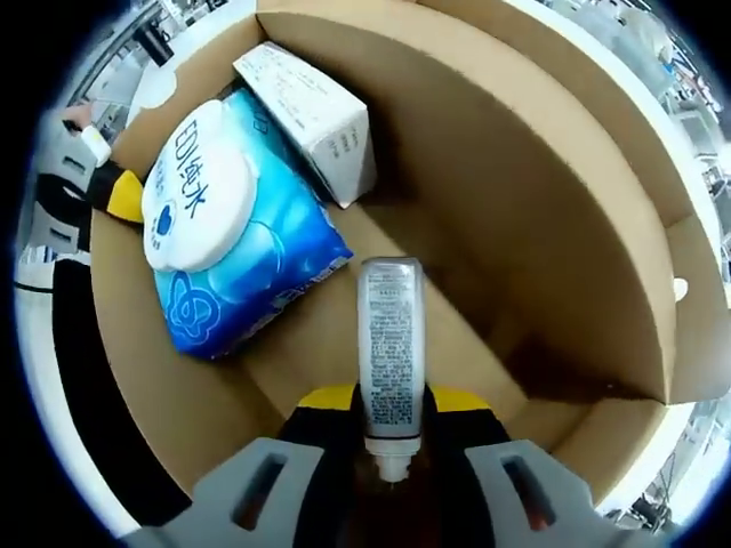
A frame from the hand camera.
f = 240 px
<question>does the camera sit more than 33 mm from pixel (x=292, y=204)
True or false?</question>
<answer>True.</answer>
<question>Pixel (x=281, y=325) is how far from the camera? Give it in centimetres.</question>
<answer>12.8 cm.</answer>
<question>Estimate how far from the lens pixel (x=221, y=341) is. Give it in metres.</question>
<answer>0.092 m.</answer>
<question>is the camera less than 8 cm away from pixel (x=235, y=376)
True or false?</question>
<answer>False.</answer>
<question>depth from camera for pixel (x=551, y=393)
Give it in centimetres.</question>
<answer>10.1 cm.</answer>
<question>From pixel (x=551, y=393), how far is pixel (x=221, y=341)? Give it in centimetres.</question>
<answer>17.7 cm.</answer>
